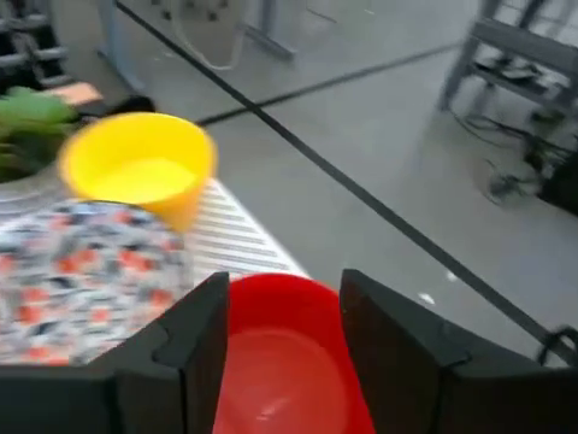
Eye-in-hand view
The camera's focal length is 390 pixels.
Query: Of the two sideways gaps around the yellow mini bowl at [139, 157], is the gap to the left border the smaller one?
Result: yes
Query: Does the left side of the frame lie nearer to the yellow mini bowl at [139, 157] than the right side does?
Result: yes
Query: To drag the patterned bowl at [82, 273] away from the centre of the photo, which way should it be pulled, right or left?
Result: left
